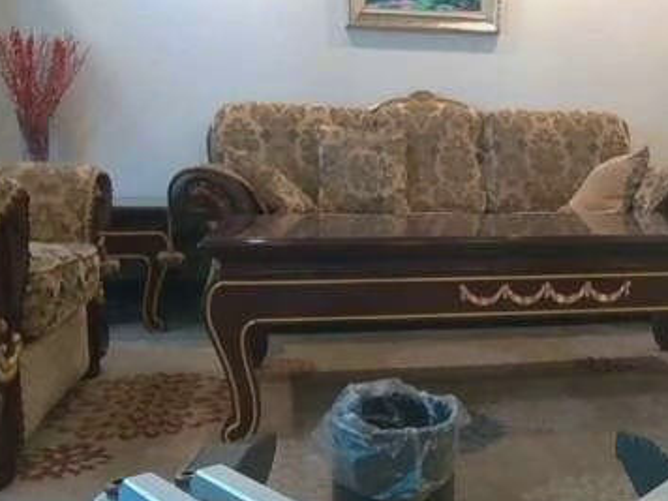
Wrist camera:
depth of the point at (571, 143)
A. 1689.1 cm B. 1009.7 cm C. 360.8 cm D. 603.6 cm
C
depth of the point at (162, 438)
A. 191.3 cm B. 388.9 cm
A
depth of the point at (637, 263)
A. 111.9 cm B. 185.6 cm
B
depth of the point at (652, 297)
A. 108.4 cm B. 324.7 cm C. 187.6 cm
C
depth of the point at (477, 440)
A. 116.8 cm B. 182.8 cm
B
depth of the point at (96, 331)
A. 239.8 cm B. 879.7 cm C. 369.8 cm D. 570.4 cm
A
